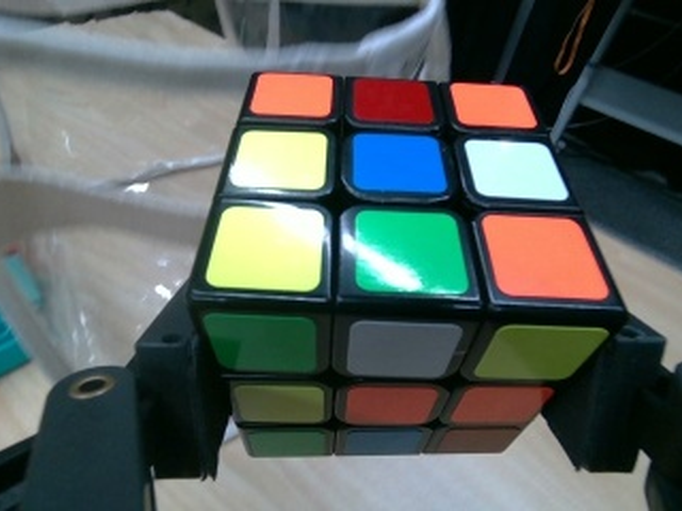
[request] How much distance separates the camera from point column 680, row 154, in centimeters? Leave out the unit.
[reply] 187
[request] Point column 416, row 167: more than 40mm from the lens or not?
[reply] Yes
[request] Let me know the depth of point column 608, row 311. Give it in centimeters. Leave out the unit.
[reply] 6
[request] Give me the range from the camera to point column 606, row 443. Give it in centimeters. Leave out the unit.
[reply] 7
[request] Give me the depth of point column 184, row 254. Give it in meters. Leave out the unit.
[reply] 0.34
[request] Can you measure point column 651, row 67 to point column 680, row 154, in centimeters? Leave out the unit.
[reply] 43
